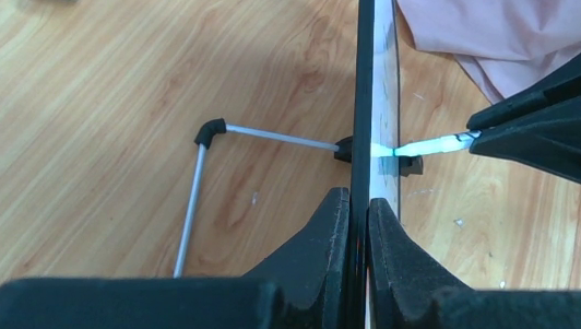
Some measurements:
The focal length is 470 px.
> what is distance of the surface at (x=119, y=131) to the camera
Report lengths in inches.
12.8in
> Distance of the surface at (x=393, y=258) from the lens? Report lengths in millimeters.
90mm
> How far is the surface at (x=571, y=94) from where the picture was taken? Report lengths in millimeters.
240mm
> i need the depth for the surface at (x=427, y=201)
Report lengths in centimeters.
37.9cm
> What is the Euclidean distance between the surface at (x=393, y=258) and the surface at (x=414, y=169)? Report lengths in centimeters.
28.8cm
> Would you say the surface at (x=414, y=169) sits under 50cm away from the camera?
Yes
